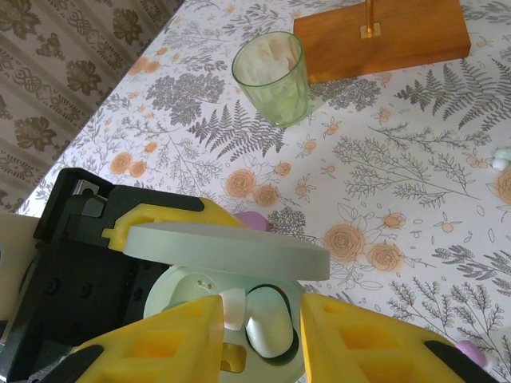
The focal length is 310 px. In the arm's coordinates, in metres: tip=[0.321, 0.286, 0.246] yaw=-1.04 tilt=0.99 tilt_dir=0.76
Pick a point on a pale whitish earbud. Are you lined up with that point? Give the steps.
Pale whitish earbud: at (271, 323)
Where the gripper would land, going straight down: (291, 322)
Error right in the picture ≈ -0.008 m
Error up in the picture ≈ 0.000 m
Picture right, in the arm's axes = (cos(yaw), sin(yaw)) = (cos(-1.04), sin(-1.04)) = (0.506, -0.862)
Picture up, in the arm's axes = (-sin(yaw), cos(yaw)) = (0.862, 0.506)
Move = error right × picture right + error up × picture up = -0.008 × (0.506, -0.862) + 0.000 × (0.862, 0.506) = (-0.004, 0.007) m
New position = tip + move = (0.321, 0.286) + (-0.004, 0.007) = (0.317, 0.293) m
Distance to move = √((-0.004)² + 0.007²) = 0.008 m
Lined up (within 0.02 m)? 0.008 < 0.02, so yes
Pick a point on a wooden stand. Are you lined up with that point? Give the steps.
Wooden stand: at (379, 33)
Where the gripper would land, going straight down: (291, 322)
Error right in the picture ≈ 0.104 m
Error up in the picture ≈ 0.362 m
Picture right, in the arm's axes = (cos(yaw), sin(yaw)) = (cos(-1.04), sin(-1.04)) = (0.506, -0.862)
Picture up, in the arm's axes = (-sin(yaw), cos(yaw)) = (0.862, 0.506)
Move = error right × picture right + error up × picture up = 0.104 × (0.506, -0.862) + 0.362 × (0.862, 0.506) = (0.365, 0.094) m
New position = tip + move = (0.321, 0.286) + (0.365, 0.094) = (0.686, 0.380) m
Distance to move = √(0.365² + 0.094²) = 0.377 m
Lined up (within 0.02 m)? 0.377 ≥ 0.02, so no
